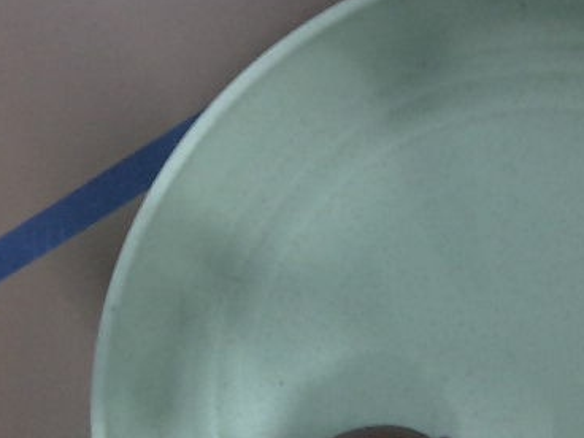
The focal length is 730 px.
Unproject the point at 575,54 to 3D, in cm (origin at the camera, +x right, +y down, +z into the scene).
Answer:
(6.3, -3.6, 16.2)

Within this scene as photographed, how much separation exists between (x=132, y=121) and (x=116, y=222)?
0.086 feet

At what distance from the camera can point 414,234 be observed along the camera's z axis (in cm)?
17.3

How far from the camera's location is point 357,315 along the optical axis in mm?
176

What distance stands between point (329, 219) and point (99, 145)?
6.2 centimetres

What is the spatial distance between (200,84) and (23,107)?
0.05 metres

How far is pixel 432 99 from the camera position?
0.17m

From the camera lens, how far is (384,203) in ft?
0.57

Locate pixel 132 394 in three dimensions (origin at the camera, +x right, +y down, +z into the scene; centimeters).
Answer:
(-3.6, 4.0, 16.7)

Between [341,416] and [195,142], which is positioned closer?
[195,142]

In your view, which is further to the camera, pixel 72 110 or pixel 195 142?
pixel 72 110

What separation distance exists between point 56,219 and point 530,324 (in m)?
0.12

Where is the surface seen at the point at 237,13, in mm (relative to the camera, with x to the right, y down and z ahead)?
(-14, -51, 180)

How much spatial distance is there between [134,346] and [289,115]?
6.3 cm

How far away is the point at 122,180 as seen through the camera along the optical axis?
0.19 metres

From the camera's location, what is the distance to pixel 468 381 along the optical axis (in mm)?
173

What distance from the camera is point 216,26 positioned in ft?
0.59

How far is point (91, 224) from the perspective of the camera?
0.617ft

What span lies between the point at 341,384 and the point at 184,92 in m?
0.08

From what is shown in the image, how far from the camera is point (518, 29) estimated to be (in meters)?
0.16
